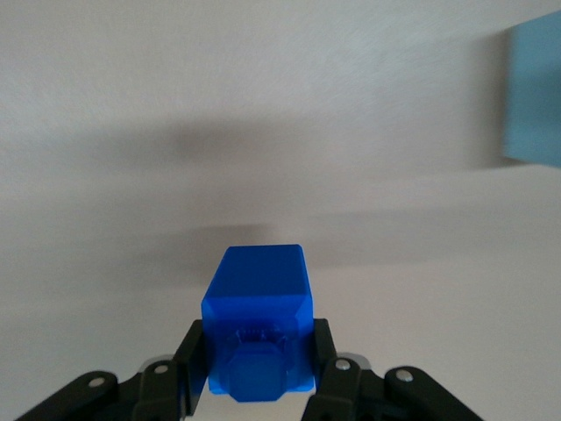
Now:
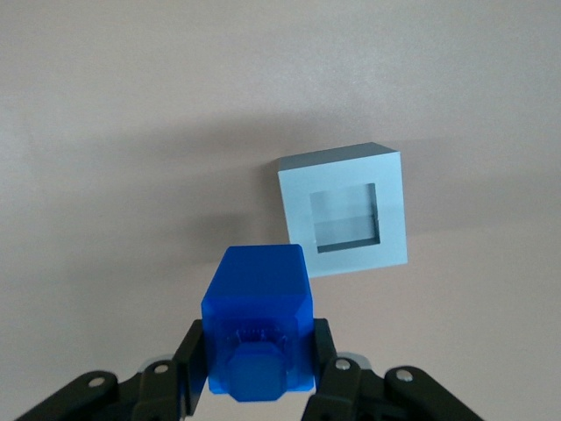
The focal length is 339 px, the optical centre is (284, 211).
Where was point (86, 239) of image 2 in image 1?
[220, 142]
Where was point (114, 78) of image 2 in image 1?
out of view
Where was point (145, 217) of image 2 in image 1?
[307, 114]
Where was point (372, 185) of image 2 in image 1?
out of view
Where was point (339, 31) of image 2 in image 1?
out of view
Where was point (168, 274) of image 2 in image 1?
[325, 197]
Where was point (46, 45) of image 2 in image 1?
out of view
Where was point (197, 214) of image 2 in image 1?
[380, 111]
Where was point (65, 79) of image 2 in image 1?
out of view
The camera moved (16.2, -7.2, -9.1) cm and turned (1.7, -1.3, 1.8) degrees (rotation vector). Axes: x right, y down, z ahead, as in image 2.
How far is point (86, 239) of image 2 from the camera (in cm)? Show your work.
Match in image 1: (220, 142)
Lens distortion: small
Corrected for the turn = (220, 142) rotated by (-1.7, 1.3, -1.8) degrees = (226, 155)
Shift in x = 226 - 86 = 140 px
Pixels from centre = 226 - 284 = -58 px
Depth = (focal length × move right - pixels from centre × move ahead) / shift = (339 × 16.2 - (-58) × (-9.1)) / 140 = (5491.8 - 527.8) / 140 = 4964 / 140 = 35.5 cm
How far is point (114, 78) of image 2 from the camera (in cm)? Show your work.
Match in image 1: out of view, so can't triangulate
Depth ≈ 30.7 cm
